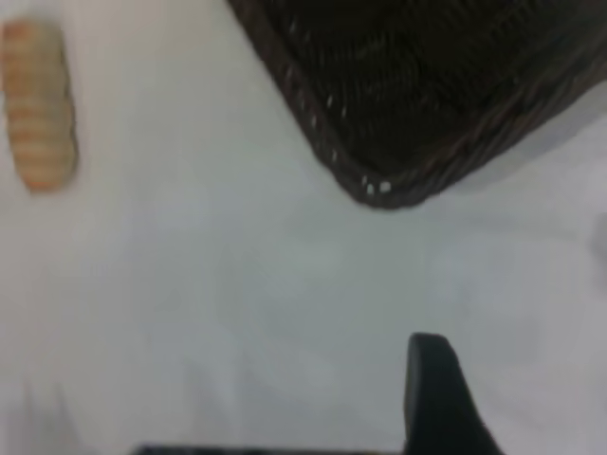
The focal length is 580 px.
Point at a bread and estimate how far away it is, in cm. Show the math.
Position in the image: (39, 109)
Endpoints: (28, 20), (48, 191)
Size in pixels = √((48 - 28)² + (191 - 20)²) = 172 px
True size ≈ 14.3 cm
Distance = focal length · true size / size in pixels = 580 · 14.3 / 172 = 48.2 cm
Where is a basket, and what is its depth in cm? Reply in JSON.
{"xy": [408, 92], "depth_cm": 32.8}
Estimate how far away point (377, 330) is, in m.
0.368
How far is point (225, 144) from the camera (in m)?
0.417
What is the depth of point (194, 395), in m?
0.463
